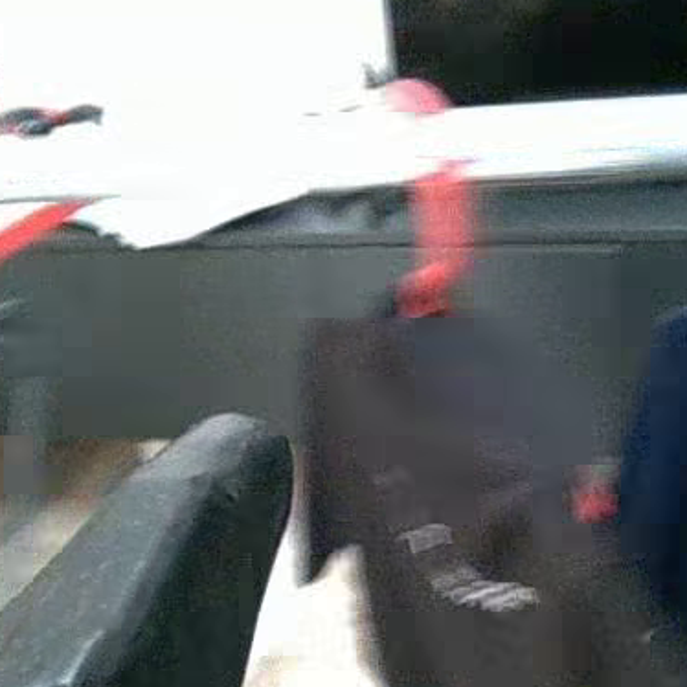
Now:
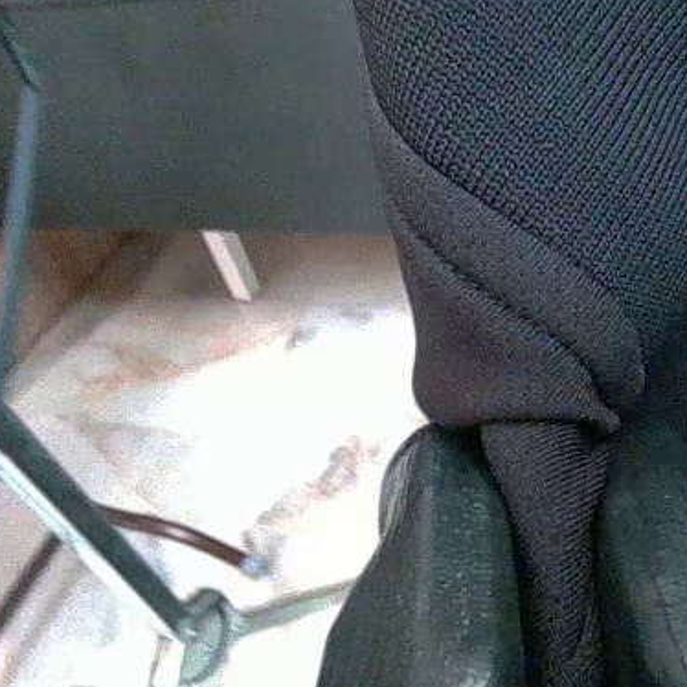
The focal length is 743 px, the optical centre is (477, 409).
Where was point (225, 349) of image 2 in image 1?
hidden
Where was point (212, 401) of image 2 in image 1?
hidden
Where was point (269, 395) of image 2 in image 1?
hidden
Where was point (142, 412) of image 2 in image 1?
hidden
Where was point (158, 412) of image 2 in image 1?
hidden
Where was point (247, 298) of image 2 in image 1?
hidden
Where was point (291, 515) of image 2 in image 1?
out of view
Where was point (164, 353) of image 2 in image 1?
hidden
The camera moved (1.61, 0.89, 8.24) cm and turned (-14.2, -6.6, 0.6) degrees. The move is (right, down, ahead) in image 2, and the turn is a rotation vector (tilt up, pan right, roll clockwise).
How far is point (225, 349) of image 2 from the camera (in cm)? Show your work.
In image 1: hidden, so can't triangulate
Estimated depth ≈ 118.8 cm
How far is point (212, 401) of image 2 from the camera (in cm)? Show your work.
In image 1: hidden, so can't triangulate
Estimated depth ≈ 111.2 cm
